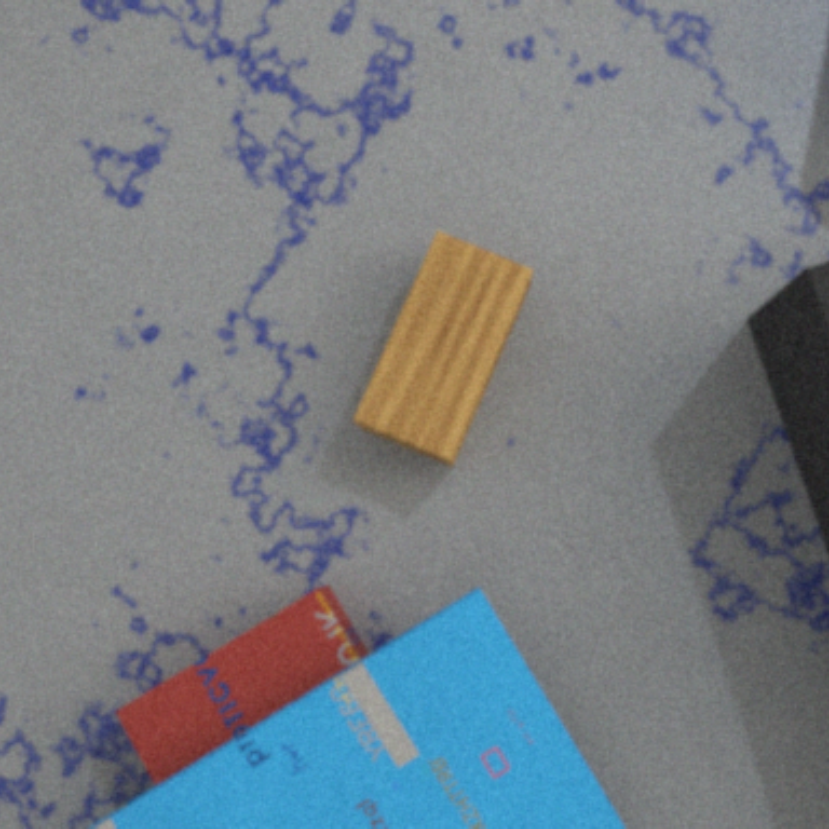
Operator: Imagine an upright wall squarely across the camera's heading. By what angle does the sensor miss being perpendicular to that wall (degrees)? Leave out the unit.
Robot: 8
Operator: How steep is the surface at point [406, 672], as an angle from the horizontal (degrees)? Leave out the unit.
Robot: 13
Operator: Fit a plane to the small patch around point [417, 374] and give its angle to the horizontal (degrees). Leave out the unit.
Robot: 0
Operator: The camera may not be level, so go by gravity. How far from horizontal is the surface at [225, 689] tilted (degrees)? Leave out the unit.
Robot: 0
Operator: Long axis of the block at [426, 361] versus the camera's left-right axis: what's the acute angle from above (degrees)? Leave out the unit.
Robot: 66
